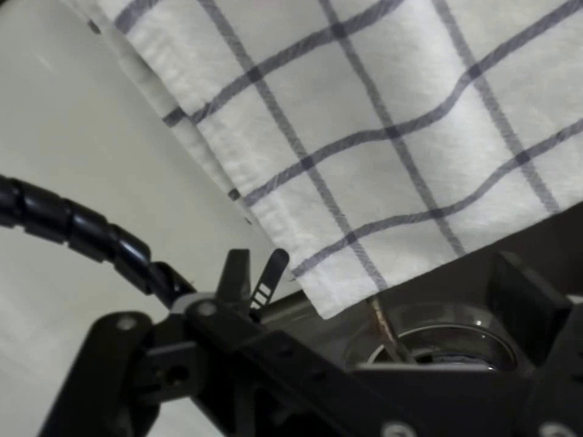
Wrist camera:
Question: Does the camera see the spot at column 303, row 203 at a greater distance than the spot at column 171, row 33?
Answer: Yep

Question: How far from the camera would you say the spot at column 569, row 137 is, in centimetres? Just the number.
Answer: 16.3

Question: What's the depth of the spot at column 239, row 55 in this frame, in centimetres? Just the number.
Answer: 15.3

